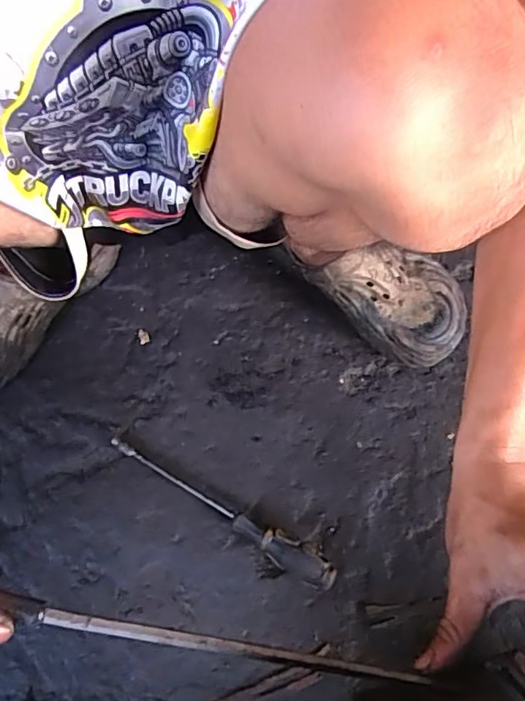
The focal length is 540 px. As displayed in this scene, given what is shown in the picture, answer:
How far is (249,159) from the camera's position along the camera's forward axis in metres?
0.27

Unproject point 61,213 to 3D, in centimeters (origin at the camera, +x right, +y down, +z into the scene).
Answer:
(-14.9, -10.2, 39.9)

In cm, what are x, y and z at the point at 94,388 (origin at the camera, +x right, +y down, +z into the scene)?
(-18.5, 4.2, 59.3)

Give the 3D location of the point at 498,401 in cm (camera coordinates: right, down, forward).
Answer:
(13.8, 3.0, 31.5)

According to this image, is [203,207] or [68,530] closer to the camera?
[203,207]

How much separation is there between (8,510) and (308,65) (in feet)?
1.68

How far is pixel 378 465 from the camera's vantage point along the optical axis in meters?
0.55

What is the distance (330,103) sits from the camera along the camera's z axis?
0.19 meters

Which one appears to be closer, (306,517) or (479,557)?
(479,557)

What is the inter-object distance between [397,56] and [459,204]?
6.1 centimetres

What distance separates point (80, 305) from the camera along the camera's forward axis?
63.5 cm

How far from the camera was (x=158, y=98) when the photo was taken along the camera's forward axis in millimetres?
354

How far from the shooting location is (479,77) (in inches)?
7.31

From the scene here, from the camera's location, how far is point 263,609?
19.52 inches

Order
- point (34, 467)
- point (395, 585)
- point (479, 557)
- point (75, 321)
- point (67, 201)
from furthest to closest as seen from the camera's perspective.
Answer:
point (75, 321), point (34, 467), point (395, 585), point (67, 201), point (479, 557)

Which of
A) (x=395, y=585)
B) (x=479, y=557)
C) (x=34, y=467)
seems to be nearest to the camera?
(x=479, y=557)

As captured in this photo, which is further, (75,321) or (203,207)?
(75,321)

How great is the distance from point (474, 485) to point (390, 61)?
22.7 cm

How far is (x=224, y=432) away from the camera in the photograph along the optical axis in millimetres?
565

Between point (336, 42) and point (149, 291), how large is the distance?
0.48 metres

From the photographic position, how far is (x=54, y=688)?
0.47m

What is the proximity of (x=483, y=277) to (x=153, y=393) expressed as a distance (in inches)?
14.40

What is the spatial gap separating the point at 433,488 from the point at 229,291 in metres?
0.31
